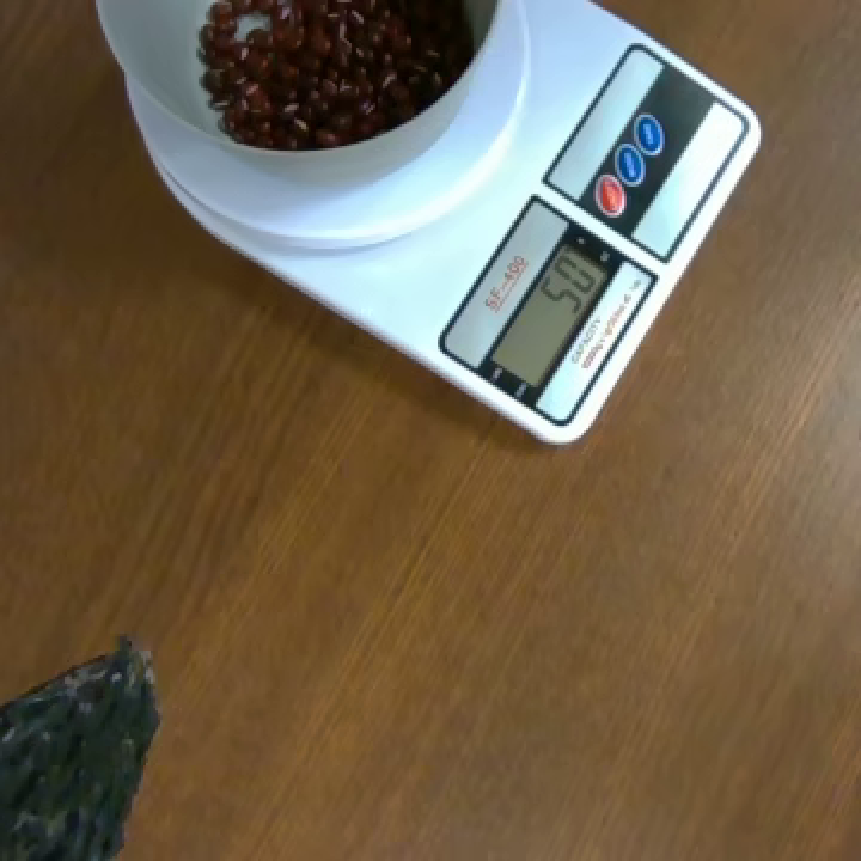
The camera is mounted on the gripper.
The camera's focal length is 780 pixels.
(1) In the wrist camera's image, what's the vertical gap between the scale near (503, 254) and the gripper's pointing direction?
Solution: In gripper coordinates, the vertical delta from the gripper's pointing axis to the scale is 0.2 inches up.
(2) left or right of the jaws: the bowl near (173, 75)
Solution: Compared with the jaws, the bowl is off to the left.
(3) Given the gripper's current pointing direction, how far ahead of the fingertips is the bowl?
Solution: The bowl lies ahead of the gripper tips, along the gripper axis, by 8.1 inches.
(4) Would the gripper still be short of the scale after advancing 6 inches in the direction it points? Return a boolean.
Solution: true
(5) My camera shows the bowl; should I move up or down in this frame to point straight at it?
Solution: In image space, the end effector points at the bowl after moving up.
